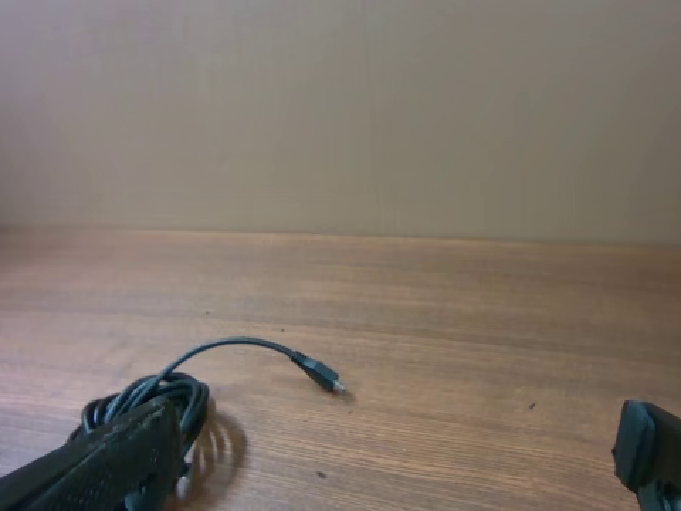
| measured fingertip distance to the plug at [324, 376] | 287 mm |
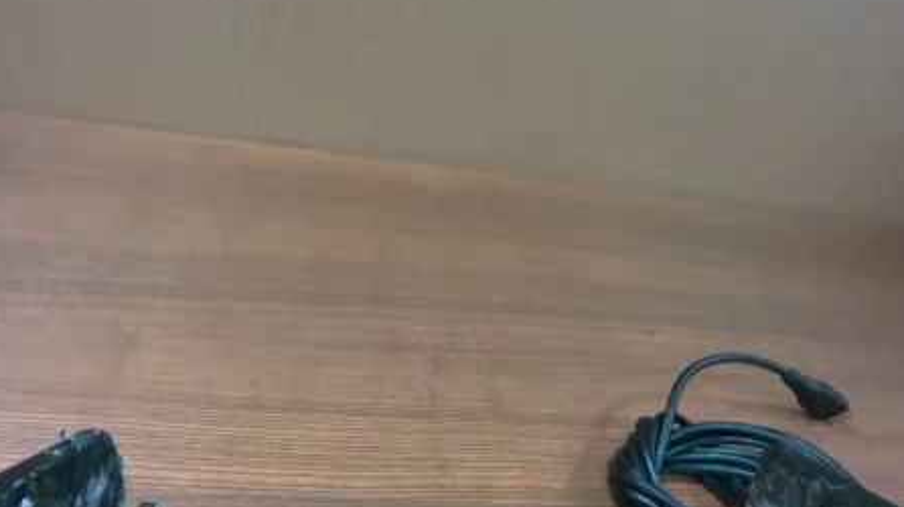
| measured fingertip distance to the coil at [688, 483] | 291 mm |
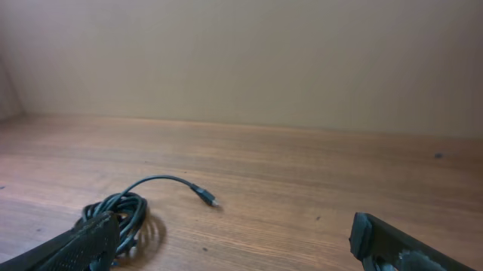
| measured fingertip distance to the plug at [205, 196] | 288 mm |
